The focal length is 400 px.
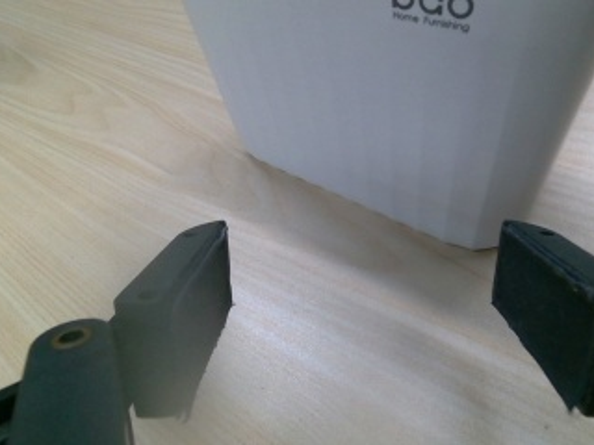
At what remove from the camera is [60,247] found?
19.8 cm

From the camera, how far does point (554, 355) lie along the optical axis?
0.074 meters

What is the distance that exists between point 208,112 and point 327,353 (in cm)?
16.8

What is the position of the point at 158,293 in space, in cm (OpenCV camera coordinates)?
(-2.3, 1.2, 6.9)

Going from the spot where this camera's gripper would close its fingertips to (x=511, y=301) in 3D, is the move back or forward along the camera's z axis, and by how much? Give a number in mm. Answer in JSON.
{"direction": "back", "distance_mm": 23}

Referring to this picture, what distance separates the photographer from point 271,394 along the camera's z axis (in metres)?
0.136

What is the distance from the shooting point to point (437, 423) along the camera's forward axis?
0.395ft

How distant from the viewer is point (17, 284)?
7.42 inches

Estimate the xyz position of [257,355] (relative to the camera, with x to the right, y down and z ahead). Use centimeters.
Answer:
(-1.4, 4.7, 14.6)

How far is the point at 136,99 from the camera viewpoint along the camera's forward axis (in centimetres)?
27.4

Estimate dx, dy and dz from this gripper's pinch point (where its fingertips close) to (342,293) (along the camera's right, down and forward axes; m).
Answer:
(0.000, 0.021, 0.043)

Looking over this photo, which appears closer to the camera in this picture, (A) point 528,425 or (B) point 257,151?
(A) point 528,425

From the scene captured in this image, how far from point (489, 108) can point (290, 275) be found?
9.7 cm

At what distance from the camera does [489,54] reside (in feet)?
0.295

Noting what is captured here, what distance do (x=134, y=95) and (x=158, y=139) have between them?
0.060 meters

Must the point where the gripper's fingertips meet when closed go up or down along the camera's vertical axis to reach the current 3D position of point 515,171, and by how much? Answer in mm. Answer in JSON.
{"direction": "up", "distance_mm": 22}

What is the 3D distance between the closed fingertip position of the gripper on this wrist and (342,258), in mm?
53

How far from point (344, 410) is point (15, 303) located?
148mm

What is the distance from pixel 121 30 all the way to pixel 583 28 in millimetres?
361

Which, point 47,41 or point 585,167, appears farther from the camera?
point 47,41

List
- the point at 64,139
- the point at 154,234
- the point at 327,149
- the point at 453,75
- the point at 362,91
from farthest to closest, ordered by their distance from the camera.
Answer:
the point at 64,139 → the point at 154,234 → the point at 327,149 → the point at 362,91 → the point at 453,75

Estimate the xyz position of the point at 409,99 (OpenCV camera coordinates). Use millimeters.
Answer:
(32, -36, 114)

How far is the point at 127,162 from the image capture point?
0.760 ft

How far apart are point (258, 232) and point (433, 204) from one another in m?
0.077

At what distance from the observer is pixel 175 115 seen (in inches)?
9.95

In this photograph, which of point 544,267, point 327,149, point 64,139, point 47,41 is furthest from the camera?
point 47,41

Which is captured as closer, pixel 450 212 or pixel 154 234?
pixel 450 212
